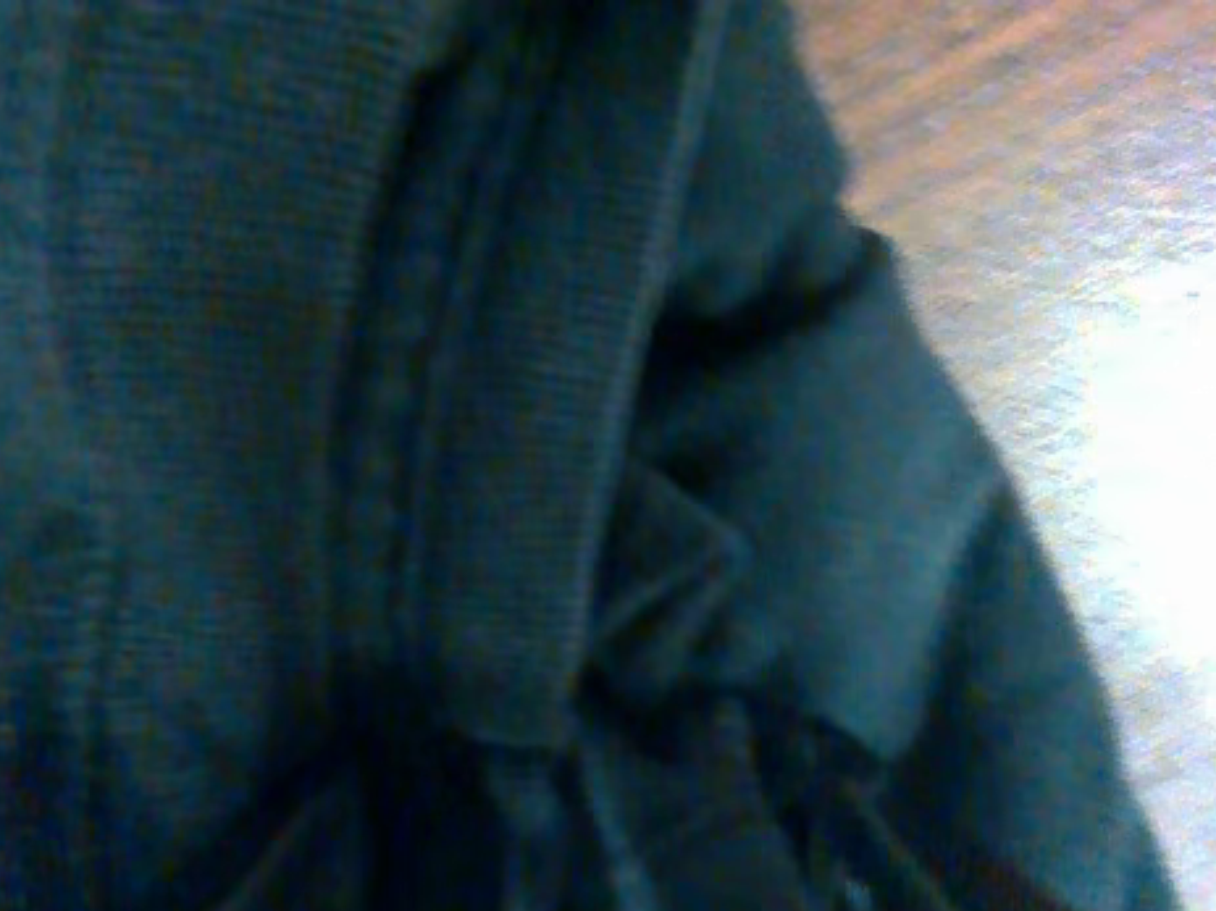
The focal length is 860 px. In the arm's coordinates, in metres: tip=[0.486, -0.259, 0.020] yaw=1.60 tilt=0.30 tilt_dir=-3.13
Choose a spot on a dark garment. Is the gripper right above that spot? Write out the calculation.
Dark garment: pixel (363, 423)
Where the gripper would land: (587, 776)
Error right in the image ≈ -0.022 m
Error up in the image ≈ 0.040 m
Image right, in the arm's axes = (cos(yaw), sin(yaw)) = (cos(1.60), sin(1.60)) = (-0.029, 1.000)
Image up, in the arm's axes = (-sin(yaw), cos(yaw)) = (-1.000, -0.029)
Move = error right × image right + error up × image up = -0.022 × (-0.029, 1.000) + 0.040 × (-1.000, -0.029) = (-0.039, -0.023) m
Goal = tip + move = (0.486, -0.259) + (-0.039, -0.023) = (0.447, -0.282) m
Distance to move = √((-0.039)² + (-0.023)²) = 0.045 m
Lined up (within 0.02 m)? 0.045 ≥ 0.02, so no
